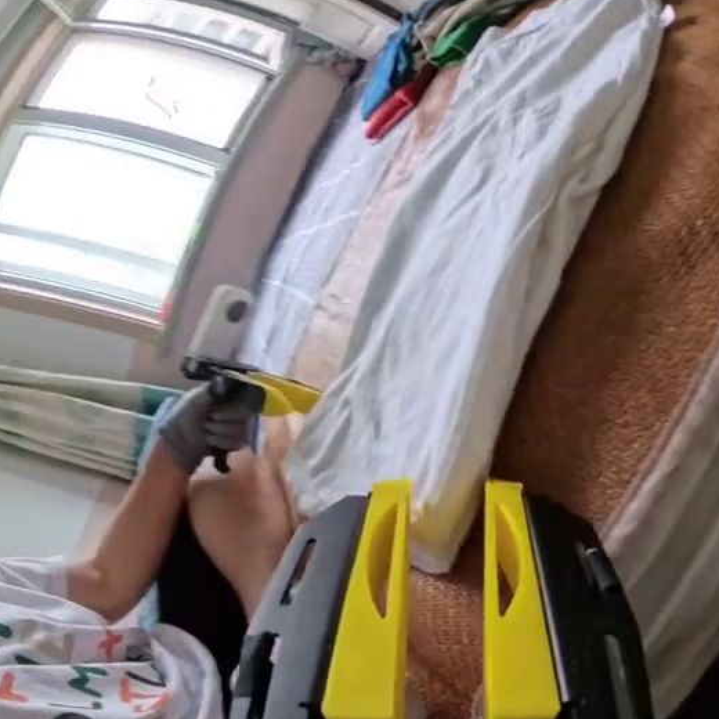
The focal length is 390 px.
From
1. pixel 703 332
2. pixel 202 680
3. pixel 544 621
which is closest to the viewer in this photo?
pixel 544 621

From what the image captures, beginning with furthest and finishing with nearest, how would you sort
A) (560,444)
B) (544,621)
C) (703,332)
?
(560,444)
(703,332)
(544,621)

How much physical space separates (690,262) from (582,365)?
0.069 meters

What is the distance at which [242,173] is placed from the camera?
6.600 feet

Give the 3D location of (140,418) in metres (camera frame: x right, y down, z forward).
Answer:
(-1.049, 0.202, 1.750)

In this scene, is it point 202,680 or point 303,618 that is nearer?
point 303,618

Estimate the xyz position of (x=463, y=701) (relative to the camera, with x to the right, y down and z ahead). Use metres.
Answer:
(0.043, 0.162, 0.132)

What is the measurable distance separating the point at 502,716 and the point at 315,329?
2.073ft

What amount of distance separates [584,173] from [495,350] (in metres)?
0.116

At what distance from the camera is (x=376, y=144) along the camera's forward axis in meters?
0.904

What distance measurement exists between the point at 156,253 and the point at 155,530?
215.9 cm

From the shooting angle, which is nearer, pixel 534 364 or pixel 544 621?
pixel 544 621

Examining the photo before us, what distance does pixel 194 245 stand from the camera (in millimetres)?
1998

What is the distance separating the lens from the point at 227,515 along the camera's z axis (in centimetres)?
46.0

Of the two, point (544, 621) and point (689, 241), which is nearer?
point (544, 621)

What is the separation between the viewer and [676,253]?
136 mm

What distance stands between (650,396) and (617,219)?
10.4cm

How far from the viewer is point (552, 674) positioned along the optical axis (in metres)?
0.045

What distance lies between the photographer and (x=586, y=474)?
131mm

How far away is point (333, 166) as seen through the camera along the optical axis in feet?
4.610

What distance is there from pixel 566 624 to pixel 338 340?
48.4 centimetres

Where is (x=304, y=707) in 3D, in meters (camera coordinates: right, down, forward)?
(-0.014, 0.056, 0.049)

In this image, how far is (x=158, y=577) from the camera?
17.96 inches
